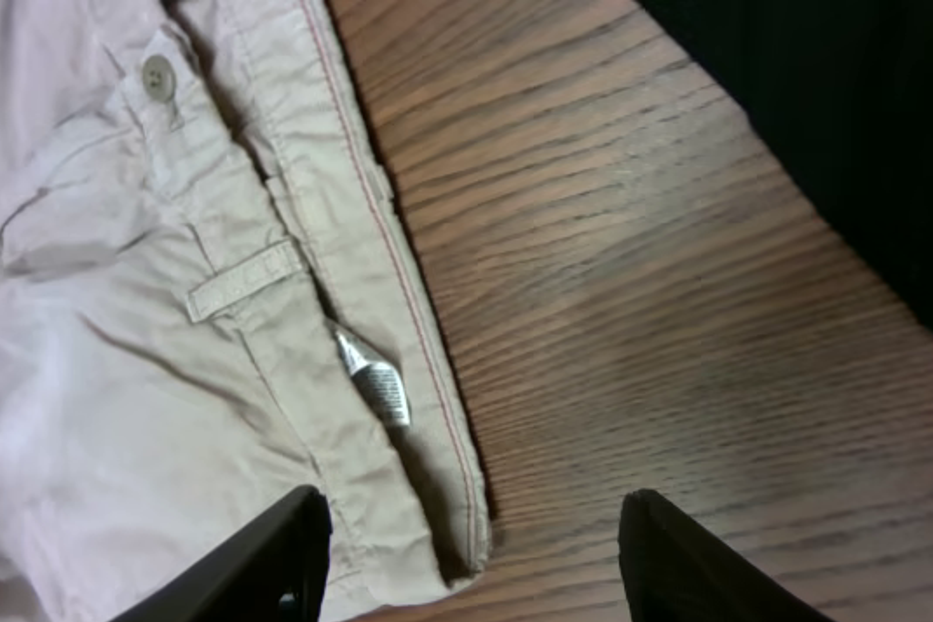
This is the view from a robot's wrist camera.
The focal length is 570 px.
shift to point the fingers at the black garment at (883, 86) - Right 9.9 cm, up 6.4 cm.
